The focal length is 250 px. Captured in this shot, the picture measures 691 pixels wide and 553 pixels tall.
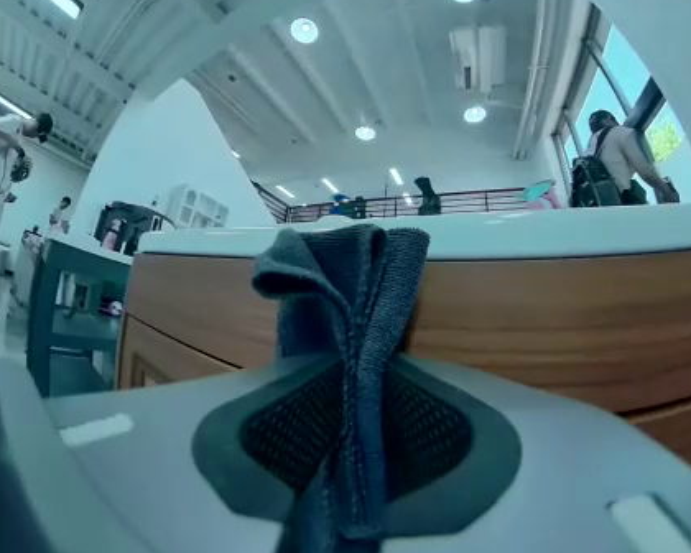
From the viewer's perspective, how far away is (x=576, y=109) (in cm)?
289.6

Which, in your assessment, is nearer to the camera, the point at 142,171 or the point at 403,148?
the point at 142,171

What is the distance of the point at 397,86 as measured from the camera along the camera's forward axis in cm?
522.5

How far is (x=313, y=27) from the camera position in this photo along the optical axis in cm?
317.5

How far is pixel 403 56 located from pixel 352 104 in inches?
90.27

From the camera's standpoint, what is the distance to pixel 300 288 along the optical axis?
10.9 cm

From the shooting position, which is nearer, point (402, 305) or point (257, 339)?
point (402, 305)

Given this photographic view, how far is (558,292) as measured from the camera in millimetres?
90

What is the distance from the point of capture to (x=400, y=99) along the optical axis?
565.7cm

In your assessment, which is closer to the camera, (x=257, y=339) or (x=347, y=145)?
(x=257, y=339)

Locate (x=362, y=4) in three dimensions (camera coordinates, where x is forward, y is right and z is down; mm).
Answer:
(3147, 227, -5333)

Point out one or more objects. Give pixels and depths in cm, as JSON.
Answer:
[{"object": "cloth", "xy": [349, 311], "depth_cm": 10.2}]

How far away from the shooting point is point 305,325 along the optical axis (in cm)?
11.8

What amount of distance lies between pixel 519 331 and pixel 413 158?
7700 mm

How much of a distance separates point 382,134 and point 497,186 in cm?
397.7

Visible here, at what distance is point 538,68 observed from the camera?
2764mm

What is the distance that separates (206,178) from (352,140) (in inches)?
212.73

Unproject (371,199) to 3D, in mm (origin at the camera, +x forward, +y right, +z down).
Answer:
(7317, 772, -2338)
